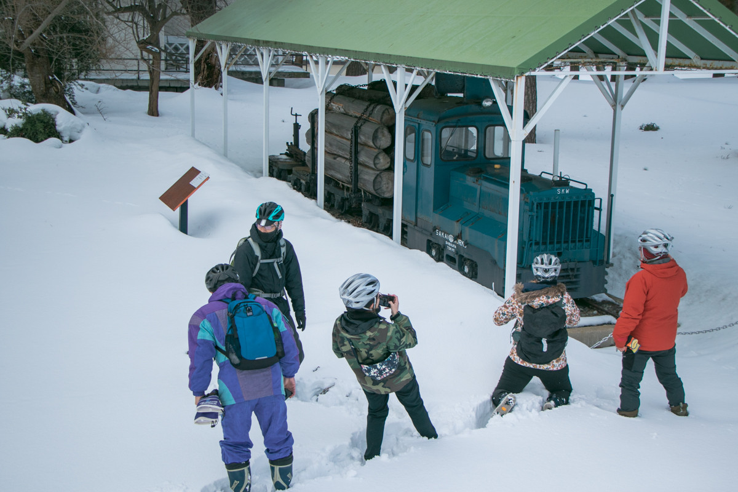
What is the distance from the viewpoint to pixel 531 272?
32.4 feet

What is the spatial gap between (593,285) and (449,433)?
5.17 meters

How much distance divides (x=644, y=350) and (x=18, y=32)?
19120 millimetres

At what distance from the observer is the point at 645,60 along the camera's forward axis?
34.5 ft

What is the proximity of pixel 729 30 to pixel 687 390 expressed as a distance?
157 inches

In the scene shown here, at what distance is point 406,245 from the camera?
12.5m

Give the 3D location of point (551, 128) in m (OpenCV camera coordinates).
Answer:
(6.67, -4.29, 26.84)

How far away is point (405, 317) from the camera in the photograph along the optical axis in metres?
4.94

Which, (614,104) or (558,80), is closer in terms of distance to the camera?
(614,104)

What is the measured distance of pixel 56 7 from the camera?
18.9m

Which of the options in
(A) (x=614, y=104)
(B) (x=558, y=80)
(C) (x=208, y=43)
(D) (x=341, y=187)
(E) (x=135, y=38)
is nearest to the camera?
(A) (x=614, y=104)

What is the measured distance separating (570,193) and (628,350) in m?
4.38

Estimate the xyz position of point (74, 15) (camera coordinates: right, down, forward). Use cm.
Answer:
(-825, -646, 2052)

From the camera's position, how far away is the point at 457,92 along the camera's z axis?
12828 millimetres

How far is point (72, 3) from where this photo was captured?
66.9ft

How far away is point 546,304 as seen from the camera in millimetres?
5535

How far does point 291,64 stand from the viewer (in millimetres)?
39500

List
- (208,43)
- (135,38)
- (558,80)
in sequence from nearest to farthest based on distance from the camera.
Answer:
(208,43), (135,38), (558,80)

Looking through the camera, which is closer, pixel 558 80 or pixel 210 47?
pixel 210 47

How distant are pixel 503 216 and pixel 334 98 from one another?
6418mm

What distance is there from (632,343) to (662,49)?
376 cm

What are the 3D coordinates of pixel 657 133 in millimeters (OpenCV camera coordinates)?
(9733, -3804, 24734)

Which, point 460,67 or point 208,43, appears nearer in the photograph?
point 460,67
